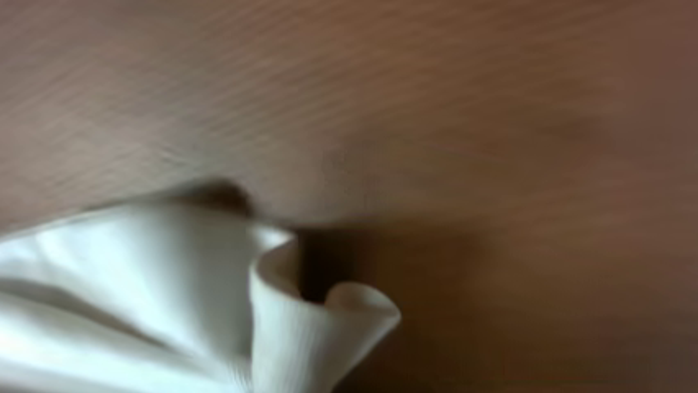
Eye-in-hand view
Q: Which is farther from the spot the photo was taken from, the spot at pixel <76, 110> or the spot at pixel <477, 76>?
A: The spot at pixel <76, 110>
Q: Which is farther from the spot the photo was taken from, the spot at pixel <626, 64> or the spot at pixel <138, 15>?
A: The spot at pixel <138, 15>
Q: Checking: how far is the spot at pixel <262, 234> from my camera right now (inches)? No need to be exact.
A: 4 inches
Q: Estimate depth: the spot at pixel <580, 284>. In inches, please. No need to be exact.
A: 3 inches
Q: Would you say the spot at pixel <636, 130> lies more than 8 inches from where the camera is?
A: No
